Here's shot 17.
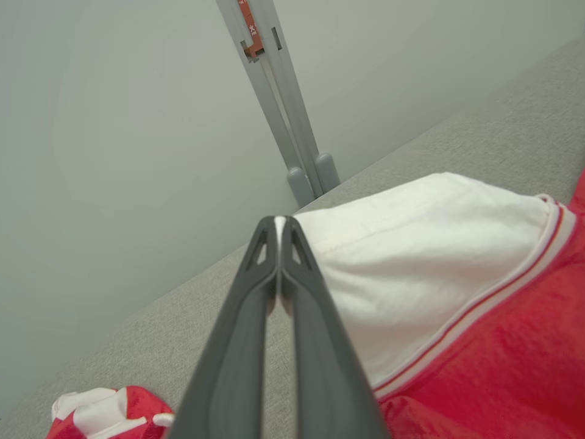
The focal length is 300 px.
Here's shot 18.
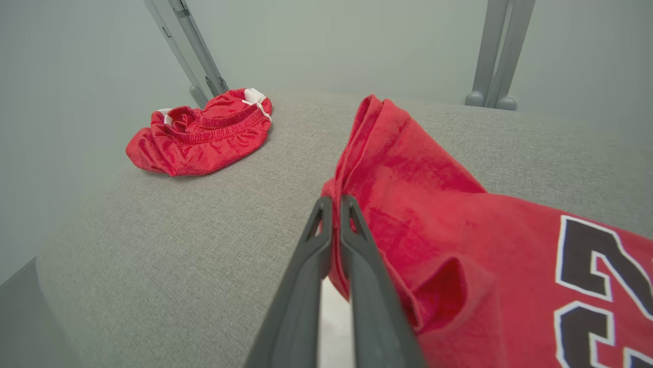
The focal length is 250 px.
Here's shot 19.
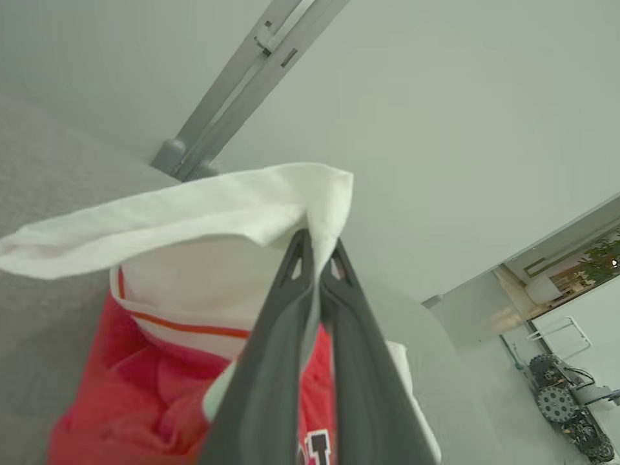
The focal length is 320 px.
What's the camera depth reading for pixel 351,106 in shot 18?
16.0 in.

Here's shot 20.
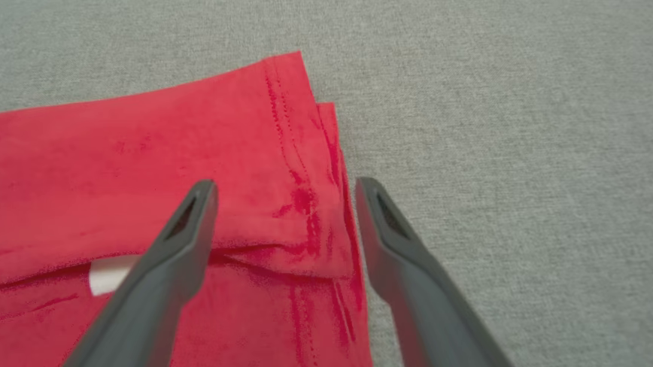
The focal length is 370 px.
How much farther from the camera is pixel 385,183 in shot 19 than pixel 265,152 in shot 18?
14.8 in.

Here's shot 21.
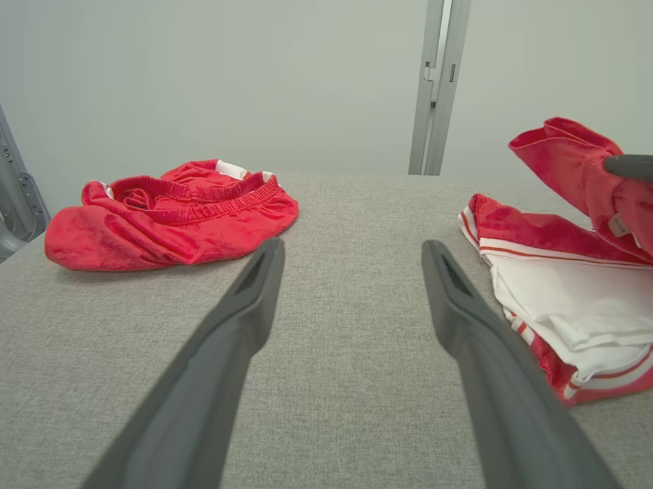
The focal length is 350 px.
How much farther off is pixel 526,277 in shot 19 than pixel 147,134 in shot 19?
137.6 in.

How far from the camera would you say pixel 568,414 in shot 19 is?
82.4 in.

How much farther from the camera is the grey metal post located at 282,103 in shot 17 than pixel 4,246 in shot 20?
17.0 in.

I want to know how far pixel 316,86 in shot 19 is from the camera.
21.1 in.

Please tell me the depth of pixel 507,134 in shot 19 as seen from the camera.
26.8 in.

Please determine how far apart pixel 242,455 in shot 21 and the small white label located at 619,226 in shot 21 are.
11.1 in.

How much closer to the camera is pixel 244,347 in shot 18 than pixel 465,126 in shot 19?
18.0 in.

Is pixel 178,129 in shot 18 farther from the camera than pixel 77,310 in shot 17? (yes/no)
No.

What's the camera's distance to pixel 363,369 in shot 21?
9.1 in.

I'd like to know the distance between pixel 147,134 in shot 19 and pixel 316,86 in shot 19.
12.4 in.

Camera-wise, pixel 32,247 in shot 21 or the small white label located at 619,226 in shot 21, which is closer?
The small white label located at 619,226 in shot 21.

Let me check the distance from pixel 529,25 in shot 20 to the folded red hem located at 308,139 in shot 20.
6.4 in.

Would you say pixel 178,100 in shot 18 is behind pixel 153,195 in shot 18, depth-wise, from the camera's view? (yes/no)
Yes.

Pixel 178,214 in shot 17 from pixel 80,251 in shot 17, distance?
7.6 in.

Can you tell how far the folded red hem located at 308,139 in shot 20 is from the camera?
5.7 in.

